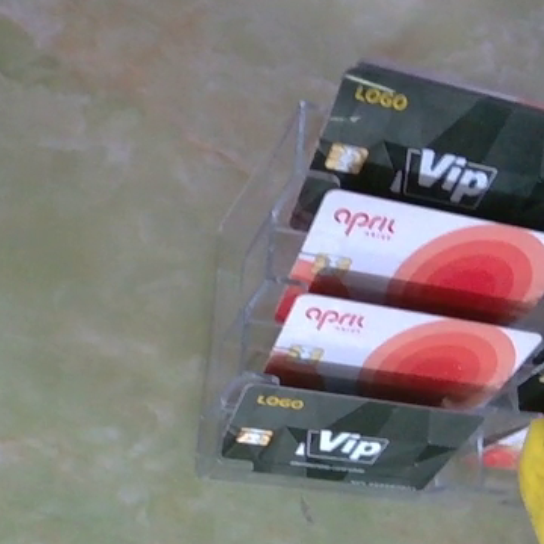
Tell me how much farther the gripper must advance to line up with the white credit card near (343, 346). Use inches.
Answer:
Approximately 3.2 inches.
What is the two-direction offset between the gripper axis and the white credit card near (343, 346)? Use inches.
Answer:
Right: 1.5 inches, down: 2.2 inches.
